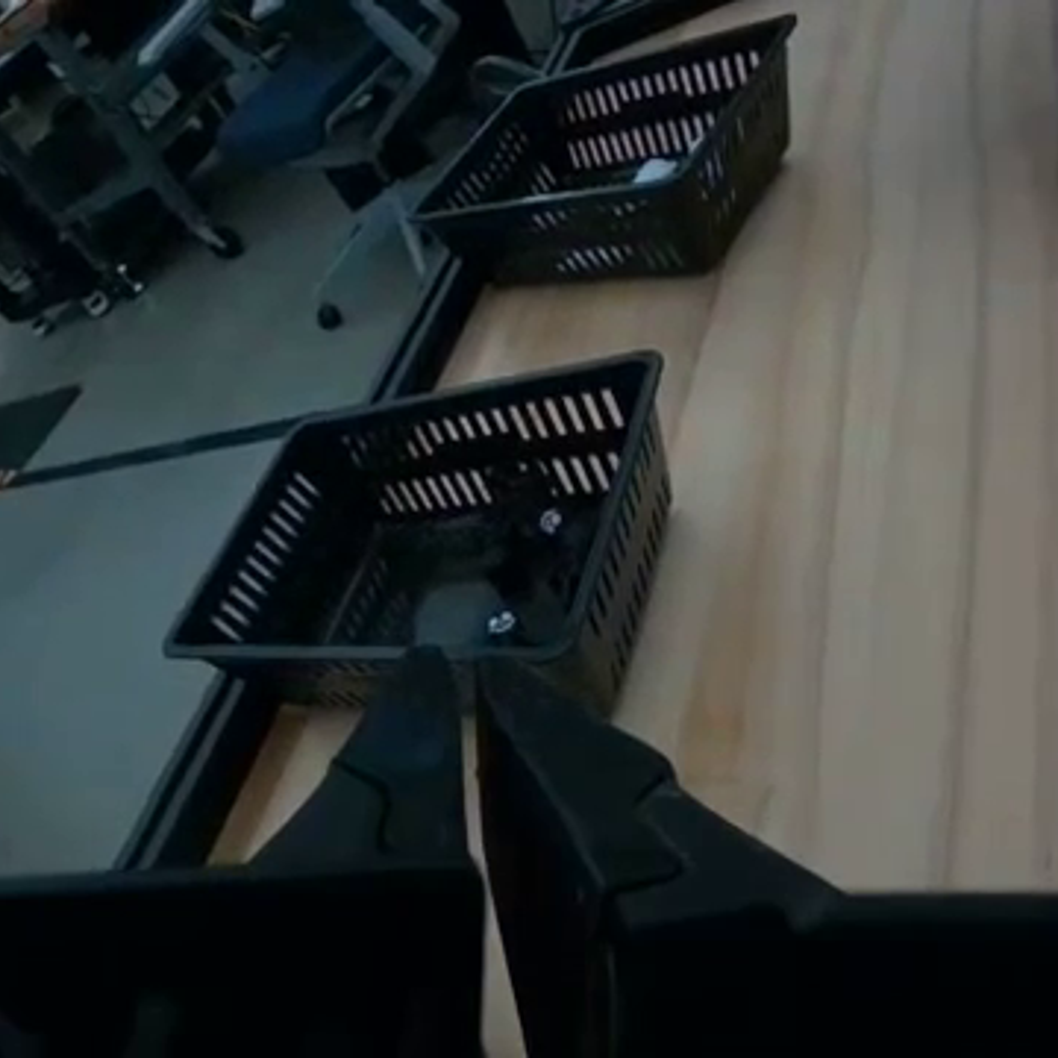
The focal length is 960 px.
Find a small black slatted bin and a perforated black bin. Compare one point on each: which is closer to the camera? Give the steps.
Small black slatted bin: pixel (542, 210), depth: about 40.8 cm
Perforated black bin: pixel (456, 515), depth: about 36.3 cm
Comparison: 36.3 < 40.8
Closer: perforated black bin
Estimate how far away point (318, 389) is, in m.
2.394
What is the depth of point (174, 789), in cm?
32.2
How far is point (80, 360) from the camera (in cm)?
359.8
